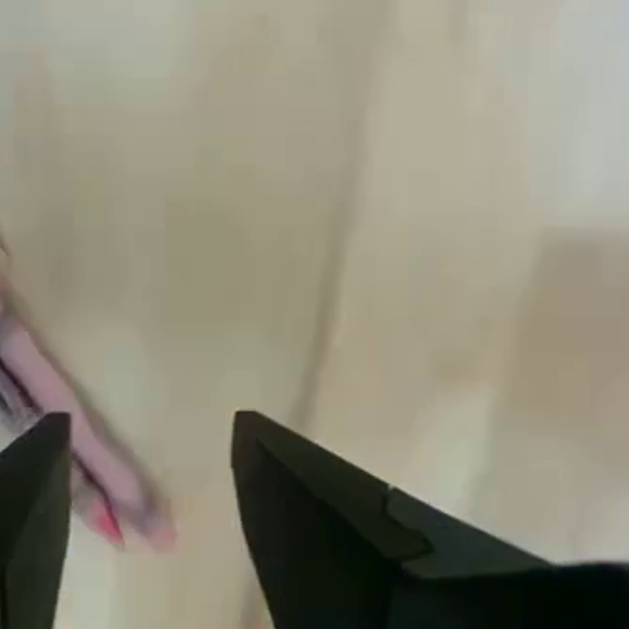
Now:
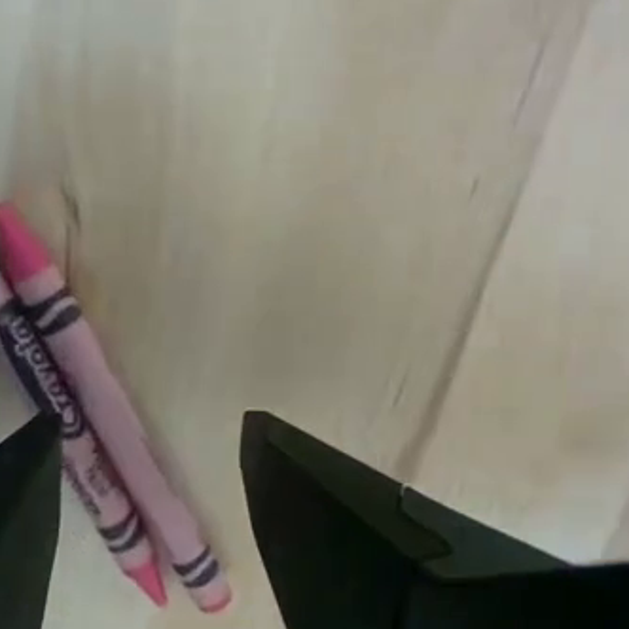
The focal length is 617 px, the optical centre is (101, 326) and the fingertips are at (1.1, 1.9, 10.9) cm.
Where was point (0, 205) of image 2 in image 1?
out of view
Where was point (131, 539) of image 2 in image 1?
[87, 496]
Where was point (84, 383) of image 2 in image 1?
[29, 377]
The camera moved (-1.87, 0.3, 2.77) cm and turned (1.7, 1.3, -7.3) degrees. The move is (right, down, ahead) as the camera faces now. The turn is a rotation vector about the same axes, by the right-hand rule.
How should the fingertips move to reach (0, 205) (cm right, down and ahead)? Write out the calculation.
Match in image 1: out of view, so can't triangulate
Estimated depth ≈ 11.0 cm
Right of the camera = (x - centre x) * depth / focal length = (0 - 101) * 11.0 / 617 = -1.8 cm
Down from the camera = (y - centre y) * depth / focal length = (205 - 326) * 11.0 / 617 = -2.2 cm
From the fingertips = (right, down, depth) - fingertips = (-1.8, -2.2, 11.0) - (1.1, 1.9, 10.9) = (-2.9, -4.1, 0.1) cm
Would closing now pinch that exact spot? no
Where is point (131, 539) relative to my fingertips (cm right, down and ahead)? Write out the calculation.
Match in image 1: (87, 496)
Lens distortion: small
With the camera's turn undone = (87, 496) rotated by (-1.7, -1.3, 7.3) degrees = (50, 512)
Shift in x = 50 - 131 = -81 px
Pixels from centre = 50 - 101 = -51 px
Depth = (focal length * move right - pixels from centre * move ahead) / shift = (617 * (-1.87) - (-51) * 2.77) / (-81) = (-1153.79 - (-141.27)) / (-81) = -1012.52 / (-81) = 12.5 cm
Right of the camera = (x - centre x) * depth / focal length = (131 - 101) * 12.5 / 617 = 0.6 cm
Down from the camera = (y - centre y) * depth / focal length = (539 - 326) * 12.5 / 617 = 4.3 cm
From the fingertips = (right, down, depth) - fingertips = (0.6, 4.3, 12.5) - (1.1, 1.9, 10.9) = (-0.5, 2.4, 1.6) cm
Would closing now pinch that exact spot? no
